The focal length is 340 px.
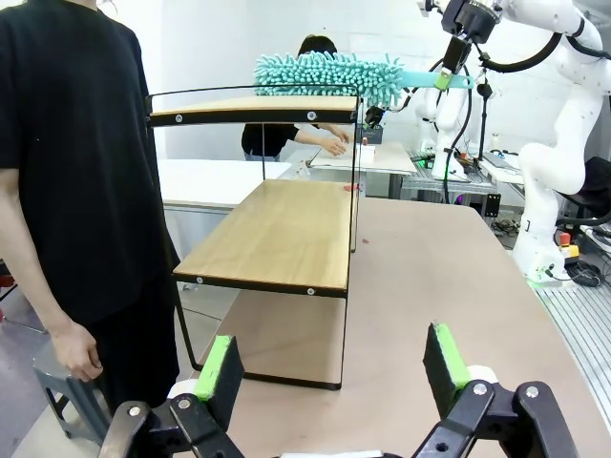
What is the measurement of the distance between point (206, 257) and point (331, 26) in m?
3.413

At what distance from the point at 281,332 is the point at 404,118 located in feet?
10.284

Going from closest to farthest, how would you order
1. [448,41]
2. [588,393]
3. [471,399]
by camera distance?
1. [471,399]
2. [588,393]
3. [448,41]

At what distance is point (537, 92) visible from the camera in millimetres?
2867

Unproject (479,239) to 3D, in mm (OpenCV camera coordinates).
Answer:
(446, -21, 847)

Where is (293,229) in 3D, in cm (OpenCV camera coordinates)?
(-2.7, -2.5, 48.6)

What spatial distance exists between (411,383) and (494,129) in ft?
11.425

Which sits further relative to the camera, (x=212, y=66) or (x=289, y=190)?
(x=212, y=66)

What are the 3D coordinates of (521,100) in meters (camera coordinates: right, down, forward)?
(2.195, -1.536, 2.936)

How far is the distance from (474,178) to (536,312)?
160.8 cm

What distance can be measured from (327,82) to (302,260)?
342 millimetres

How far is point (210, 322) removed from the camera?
5.968 ft

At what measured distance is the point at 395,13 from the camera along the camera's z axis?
2.852 metres

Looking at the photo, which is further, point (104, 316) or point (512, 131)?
point (512, 131)

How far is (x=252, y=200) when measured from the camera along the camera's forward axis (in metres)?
0.593

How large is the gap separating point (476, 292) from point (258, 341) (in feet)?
1.405

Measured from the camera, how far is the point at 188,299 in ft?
6.624

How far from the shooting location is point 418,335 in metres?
0.521

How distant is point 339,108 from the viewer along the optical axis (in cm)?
27.8

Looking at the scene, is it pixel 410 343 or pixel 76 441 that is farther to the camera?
pixel 76 441

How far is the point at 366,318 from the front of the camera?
56.4 centimetres

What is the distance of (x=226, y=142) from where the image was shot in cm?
269.9

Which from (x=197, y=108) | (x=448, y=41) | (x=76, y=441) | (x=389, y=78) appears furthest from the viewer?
(x=448, y=41)
